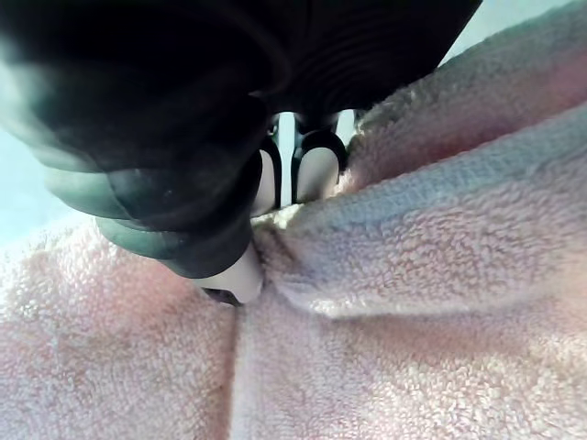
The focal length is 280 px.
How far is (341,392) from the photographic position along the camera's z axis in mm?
84

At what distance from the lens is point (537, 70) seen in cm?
9.0

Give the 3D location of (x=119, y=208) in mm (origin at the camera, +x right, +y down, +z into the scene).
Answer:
(-33, -4, 55)

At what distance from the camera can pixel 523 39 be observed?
9.0 centimetres

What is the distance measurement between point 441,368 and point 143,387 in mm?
88

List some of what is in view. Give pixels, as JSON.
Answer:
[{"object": "towel", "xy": [440, 238]}]

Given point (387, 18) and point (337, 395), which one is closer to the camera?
point (387, 18)

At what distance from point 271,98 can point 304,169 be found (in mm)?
28

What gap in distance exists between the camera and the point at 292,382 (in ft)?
0.28

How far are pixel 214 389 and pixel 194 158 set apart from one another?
0.07m

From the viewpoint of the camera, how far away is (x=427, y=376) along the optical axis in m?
0.08

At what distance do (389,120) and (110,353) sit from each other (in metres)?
0.11

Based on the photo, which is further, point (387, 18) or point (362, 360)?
point (362, 360)

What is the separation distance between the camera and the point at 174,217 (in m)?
0.06

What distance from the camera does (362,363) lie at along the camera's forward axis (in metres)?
0.09

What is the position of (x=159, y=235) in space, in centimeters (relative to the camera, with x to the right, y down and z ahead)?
(-2.9, 0.1, 6.3)

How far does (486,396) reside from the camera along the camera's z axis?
0.08 metres
